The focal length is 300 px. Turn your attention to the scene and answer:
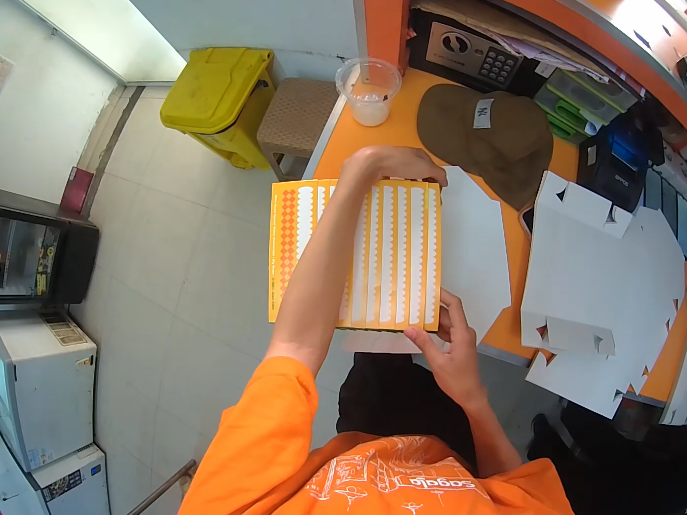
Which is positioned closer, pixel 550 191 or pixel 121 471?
pixel 550 191

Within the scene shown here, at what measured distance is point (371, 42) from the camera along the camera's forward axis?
0.370 metres

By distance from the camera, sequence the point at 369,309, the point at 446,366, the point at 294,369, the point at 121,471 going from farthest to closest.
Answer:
the point at 121,471
the point at 369,309
the point at 446,366
the point at 294,369

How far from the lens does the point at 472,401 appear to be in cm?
28.8

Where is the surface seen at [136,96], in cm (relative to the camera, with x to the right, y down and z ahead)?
(-155.5, -122.7, 163.8)

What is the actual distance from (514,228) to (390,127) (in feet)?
0.854

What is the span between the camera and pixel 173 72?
1550 mm

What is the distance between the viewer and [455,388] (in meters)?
0.288

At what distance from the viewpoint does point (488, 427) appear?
0.953ft

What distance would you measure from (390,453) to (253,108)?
44.31 inches

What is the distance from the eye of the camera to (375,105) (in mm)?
463

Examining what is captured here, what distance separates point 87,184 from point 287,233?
2.341 meters

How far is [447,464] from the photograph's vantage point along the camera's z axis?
0.930ft

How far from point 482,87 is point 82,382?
247.8 cm

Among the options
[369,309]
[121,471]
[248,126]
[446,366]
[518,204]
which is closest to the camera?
[446,366]

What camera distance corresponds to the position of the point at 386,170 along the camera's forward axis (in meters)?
0.310

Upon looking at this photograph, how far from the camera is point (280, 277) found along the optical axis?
351 mm

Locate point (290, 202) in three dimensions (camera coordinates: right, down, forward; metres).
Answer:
(-0.064, -0.066, 0.356)

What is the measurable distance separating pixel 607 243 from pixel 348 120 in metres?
0.510

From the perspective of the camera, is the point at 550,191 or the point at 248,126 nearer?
the point at 550,191

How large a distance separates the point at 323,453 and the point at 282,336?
0.135 metres

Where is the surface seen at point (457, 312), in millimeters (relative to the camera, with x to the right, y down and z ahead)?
(119, 58, 298)

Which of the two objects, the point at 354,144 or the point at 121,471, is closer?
the point at 354,144
